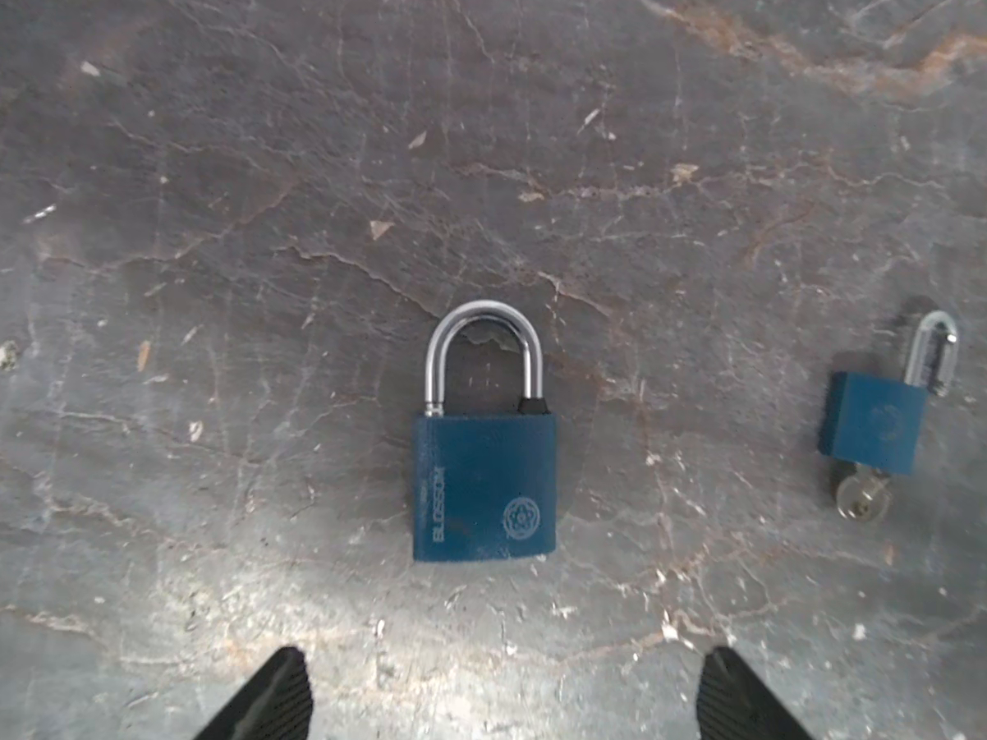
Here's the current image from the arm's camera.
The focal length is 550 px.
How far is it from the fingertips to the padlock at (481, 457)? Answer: 5.4 cm
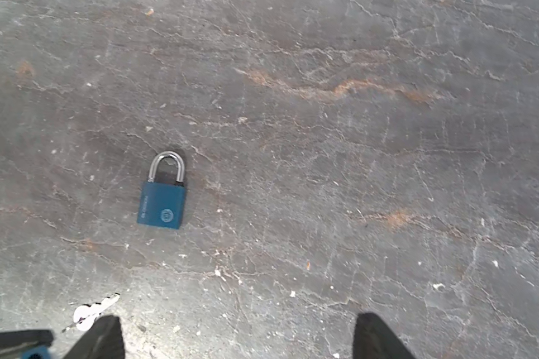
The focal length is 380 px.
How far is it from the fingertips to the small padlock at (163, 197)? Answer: 23.9 cm
